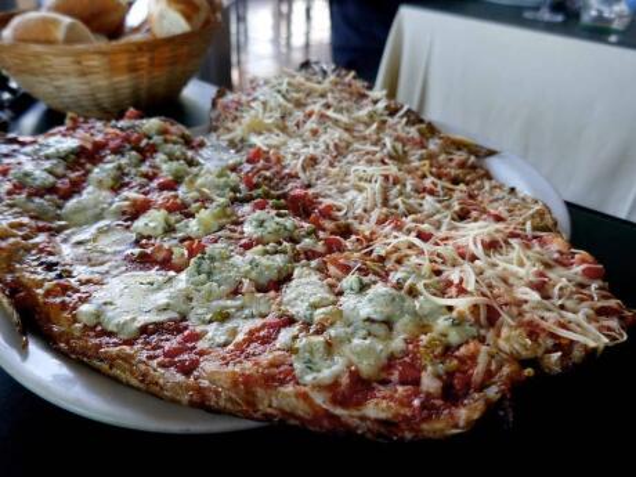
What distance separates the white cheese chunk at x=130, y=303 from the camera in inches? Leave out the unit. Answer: 17.6
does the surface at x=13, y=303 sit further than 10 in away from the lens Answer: yes
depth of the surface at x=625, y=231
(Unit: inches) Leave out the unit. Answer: 22.8
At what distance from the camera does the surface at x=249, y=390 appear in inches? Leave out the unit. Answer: 15.9
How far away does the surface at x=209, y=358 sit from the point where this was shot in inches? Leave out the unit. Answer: 16.5
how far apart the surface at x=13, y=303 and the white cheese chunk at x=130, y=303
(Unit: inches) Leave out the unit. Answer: 2.3
